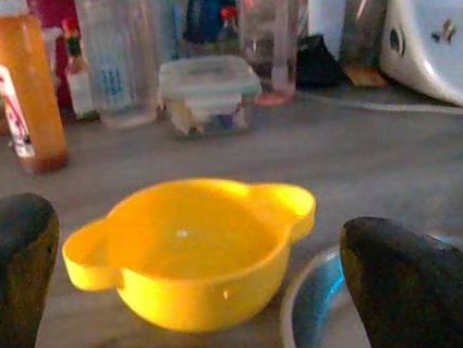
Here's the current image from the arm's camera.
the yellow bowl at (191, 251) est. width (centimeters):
11.1
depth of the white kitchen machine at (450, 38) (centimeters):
47.0
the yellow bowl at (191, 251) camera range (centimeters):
28.0
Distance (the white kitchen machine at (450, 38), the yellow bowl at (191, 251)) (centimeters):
39.4
